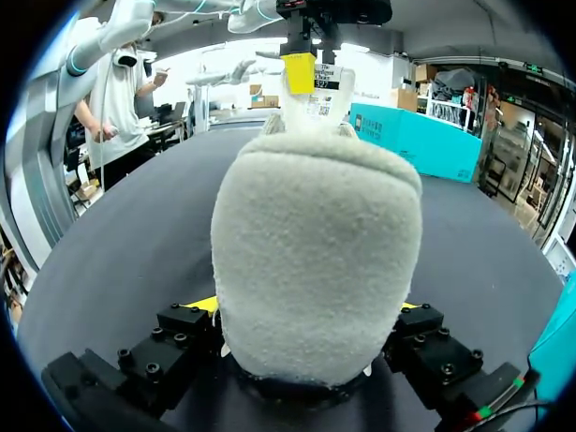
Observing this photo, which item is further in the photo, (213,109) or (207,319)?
(213,109)

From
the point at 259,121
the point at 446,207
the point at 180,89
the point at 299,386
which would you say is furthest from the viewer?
the point at 180,89

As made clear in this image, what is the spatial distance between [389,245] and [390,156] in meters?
0.025

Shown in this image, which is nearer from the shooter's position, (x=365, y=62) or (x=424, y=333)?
(x=424, y=333)

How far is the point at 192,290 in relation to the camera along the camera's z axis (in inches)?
5.36

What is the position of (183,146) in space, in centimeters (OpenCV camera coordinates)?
(-37.0, -24.4, 59.1)

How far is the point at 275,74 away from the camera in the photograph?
199.1cm

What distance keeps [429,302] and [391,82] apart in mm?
5161

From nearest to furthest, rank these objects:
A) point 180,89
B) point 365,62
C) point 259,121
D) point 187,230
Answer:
point 187,230 → point 259,121 → point 180,89 → point 365,62

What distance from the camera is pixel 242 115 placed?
156.6cm

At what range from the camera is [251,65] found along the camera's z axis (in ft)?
3.865

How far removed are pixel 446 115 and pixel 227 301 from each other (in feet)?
12.947

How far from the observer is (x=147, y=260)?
0.158m

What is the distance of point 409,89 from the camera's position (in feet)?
11.052

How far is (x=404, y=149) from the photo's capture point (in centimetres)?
35.2

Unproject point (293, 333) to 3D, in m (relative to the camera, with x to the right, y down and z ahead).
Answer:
(0.001, 0.035, 0.052)

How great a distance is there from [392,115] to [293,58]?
33.4 centimetres

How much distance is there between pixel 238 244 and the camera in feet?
0.177

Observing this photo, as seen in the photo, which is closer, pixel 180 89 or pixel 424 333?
pixel 424 333

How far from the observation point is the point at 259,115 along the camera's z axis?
1.463 m

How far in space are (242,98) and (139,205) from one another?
13.927 ft

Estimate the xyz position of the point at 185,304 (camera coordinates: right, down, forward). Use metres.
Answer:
(-0.079, 0.065, 0.125)
